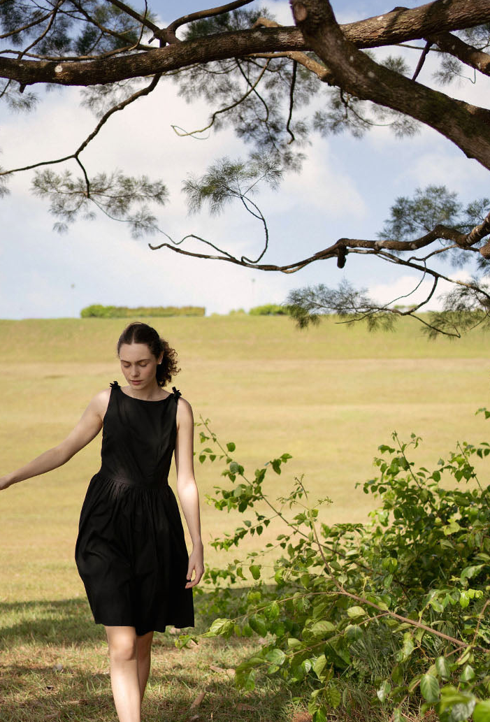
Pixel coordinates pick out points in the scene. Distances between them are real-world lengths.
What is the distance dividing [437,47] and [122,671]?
10.6 feet

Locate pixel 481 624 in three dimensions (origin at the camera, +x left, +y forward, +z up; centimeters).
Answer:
(-89, 308, -100)

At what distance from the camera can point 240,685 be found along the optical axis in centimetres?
214

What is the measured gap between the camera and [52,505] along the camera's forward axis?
12.9 metres

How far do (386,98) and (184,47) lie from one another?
3.02 feet

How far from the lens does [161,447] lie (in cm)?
280

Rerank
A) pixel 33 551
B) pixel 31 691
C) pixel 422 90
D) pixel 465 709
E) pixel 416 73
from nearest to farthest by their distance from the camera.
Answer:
pixel 465 709
pixel 422 90
pixel 31 691
pixel 416 73
pixel 33 551

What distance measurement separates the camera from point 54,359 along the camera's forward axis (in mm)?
36449

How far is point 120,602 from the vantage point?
259 centimetres

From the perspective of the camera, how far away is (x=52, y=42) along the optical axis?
4.98m

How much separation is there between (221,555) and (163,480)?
6.43 m

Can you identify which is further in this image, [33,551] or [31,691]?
[33,551]

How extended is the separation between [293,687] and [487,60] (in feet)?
9.24

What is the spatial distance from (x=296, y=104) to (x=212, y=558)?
17.0 feet

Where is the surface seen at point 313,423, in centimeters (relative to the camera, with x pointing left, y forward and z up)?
(-169, 1985, -153)

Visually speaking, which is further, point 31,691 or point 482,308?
point 482,308

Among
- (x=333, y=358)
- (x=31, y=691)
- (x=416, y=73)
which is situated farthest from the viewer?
(x=333, y=358)

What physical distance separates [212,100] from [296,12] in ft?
10.4

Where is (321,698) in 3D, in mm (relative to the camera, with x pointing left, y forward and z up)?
(-266, 2844, -1181)

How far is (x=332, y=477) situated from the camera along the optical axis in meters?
13.9

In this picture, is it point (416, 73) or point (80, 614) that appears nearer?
point (416, 73)

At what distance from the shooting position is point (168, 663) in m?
4.11

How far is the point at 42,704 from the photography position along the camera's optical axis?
11.0ft
